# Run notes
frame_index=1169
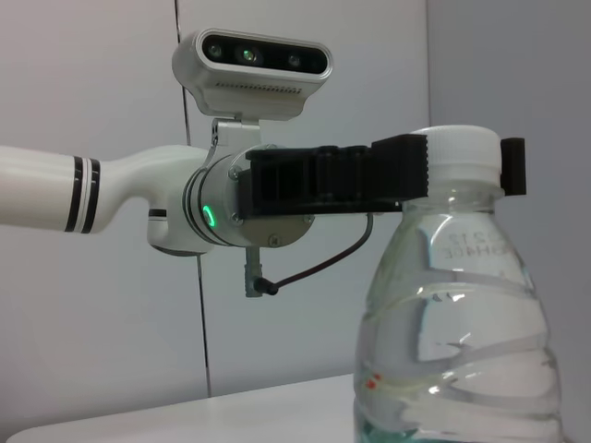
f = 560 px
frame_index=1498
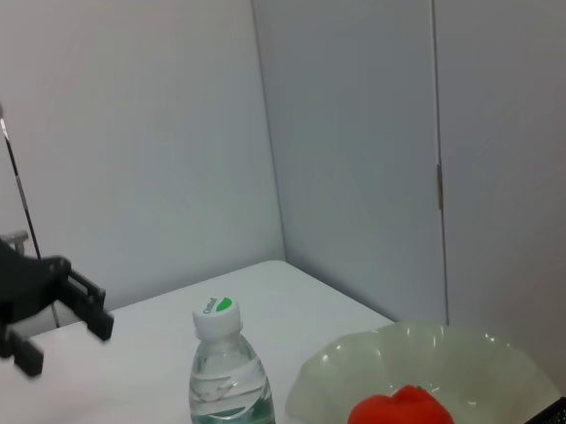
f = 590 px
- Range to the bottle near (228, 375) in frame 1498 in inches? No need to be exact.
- about 16 in
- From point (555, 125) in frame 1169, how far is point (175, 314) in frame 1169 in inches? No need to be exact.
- about 21 in
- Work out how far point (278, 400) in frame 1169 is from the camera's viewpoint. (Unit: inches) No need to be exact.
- about 30 in
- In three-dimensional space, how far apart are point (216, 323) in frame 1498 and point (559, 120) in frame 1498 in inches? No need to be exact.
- about 12 in
